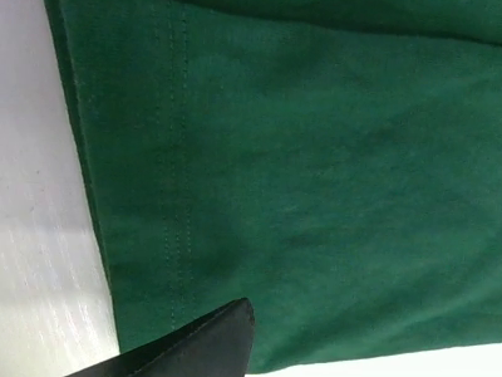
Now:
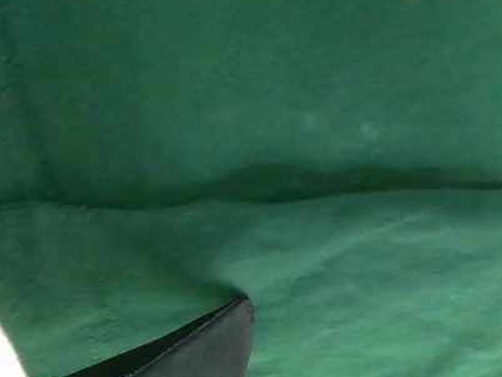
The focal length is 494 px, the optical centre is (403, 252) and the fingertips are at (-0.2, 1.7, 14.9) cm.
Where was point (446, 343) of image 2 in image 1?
[492, 237]
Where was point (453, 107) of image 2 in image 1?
out of view
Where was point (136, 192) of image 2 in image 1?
out of view
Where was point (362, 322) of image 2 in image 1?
[418, 197]
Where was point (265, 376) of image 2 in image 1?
[314, 246]
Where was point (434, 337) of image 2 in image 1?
[483, 228]
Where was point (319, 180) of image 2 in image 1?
[406, 17]
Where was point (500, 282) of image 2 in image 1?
out of view
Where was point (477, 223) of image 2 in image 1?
out of view
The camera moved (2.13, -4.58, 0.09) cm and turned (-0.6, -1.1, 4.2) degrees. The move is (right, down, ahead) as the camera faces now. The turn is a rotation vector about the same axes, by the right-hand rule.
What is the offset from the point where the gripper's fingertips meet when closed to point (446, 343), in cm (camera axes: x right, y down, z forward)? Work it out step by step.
In image 1: (492, 237)
Lens distortion: small
With the camera's turn undone = (492, 237) rotated by (0.6, 1.1, -4.2) degrees = (500, 225)
Parallax in y = 225 - 343 = -118 px
Pixels from centre = 225 - 252 = -27 px
Depth = (focal length * move down - pixels from centre * move ahead) / parallax = (494 * (-4.58) - (-27) * 0.09) / (-118) = (-2262.52 - (-2.43)) / (-118) = -2260.09 / (-118) = 19.2 cm
Right of the camera = (x - centre x) * depth / focal length = (446 - 403) * 19.2 / 494 = 1.7 cm
Down from the camera = (y - centre y) * depth / focal length = (343 - 252) * 19.2 / 494 = 3.5 cm
Offset = (right, down, depth) - fingertips = (1.7, 3.5, 19.2) - (-0.2, 1.7, 14.9) = (1.9, 1.8, 4.3) cm
Between the fingers? no
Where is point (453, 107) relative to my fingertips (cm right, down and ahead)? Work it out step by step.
In image 1: out of view, so can't triangulate
Estimated depth ≈ 13.1 cm
Right of the camera = (x - centre x) * depth / focal length = (453 - 403) * 13.1 / 494 = 1.3 cm
Down from the camera = (y - centre y) * depth / focal length = (107 - 252) * 13.1 / 494 = -3.8 cm
Offset = (right, down, depth) - fingertips = (1.3, -3.8, 13.1) - (-0.2, 1.7, 14.9) = (1.5, -5.5, -1.8) cm
Between the fingers? no
